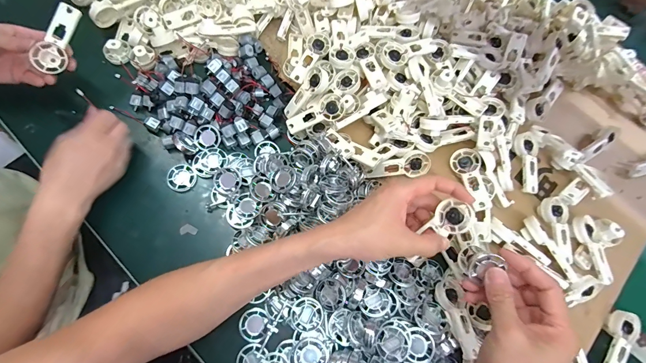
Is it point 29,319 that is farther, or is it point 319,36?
point 319,36

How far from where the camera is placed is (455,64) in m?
0.541

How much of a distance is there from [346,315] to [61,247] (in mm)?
355

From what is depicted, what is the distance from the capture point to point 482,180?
1.599 ft

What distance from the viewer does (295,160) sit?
49.5 centimetres

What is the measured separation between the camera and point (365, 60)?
506mm

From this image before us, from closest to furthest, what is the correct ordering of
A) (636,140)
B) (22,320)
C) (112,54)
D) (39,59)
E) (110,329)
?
(110,329)
(22,320)
(39,59)
(112,54)
(636,140)

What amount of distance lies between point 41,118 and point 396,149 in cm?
53.6

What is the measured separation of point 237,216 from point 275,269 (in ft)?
0.434

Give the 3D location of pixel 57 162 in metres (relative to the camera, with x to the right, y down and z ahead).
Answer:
(-0.308, -0.022, 0.366)

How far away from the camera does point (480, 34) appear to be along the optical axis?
1.826 feet

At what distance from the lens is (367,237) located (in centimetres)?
35.3

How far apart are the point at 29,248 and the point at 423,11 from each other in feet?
2.070

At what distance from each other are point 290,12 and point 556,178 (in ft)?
1.660

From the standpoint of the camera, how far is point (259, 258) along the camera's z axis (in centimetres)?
35.4

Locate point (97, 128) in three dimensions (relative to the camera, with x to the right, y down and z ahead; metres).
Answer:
(-0.284, -0.067, 0.398)

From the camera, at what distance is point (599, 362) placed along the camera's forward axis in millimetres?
469

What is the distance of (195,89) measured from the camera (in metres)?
0.473

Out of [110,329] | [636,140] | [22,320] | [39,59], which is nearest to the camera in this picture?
[110,329]

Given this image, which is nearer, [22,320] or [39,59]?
[22,320]

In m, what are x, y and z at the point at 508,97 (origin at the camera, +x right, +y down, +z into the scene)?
(0.304, -0.140, 0.557)

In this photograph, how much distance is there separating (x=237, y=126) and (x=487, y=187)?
14.63 inches

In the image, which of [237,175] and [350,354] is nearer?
[350,354]
